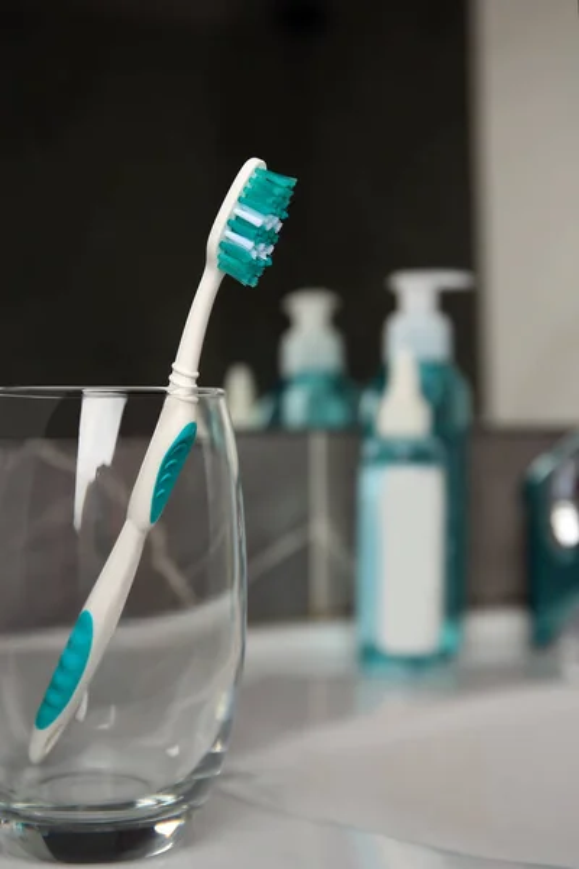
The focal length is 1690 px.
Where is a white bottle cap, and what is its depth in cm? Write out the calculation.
Position in the image: (421, 313)
Endpoints: (385, 362), (436, 270)
Size in the image = √((436 - 385)² + (362 - 270)²) = 105 px
True size ≈ 5.1 cm
Depth = focal length · true size / size in the image = 1690 · 5.1 / 105 = 82.1 cm
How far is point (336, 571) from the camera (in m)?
0.841
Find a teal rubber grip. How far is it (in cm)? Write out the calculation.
Position in the image: (67, 672)
Endpoints: (42, 729), (90, 614)
Size in the image = √((90 - 42)² + (729 - 614)²) = 125 px
True size ≈ 3.4 cm
Depth = focal length · true size / size in the image = 1690 · 3.4 / 125 = 46.0 cm
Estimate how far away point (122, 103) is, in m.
0.823
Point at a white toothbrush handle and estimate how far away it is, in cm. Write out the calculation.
Position in the image: (116, 574)
Endpoints: (35, 762), (191, 397)
Size in the image = √((191 - 35)² + (762 - 397)²) = 397 px
True size ≈ 11.1 cm
Depth = focal length · true size / size in the image = 1690 · 11.1 / 397 = 47.3 cm
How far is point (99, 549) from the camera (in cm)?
47.7
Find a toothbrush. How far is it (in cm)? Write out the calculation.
Position in the image: (168, 441)
Endpoints: (38, 762), (264, 162)
Size in the image = √((264 - 38)² + (762 - 162)²) = 641 px
True size ≈ 18.2 cm
Depth = focal length · true size / size in the image = 1690 · 18.2 / 641 = 48.0 cm
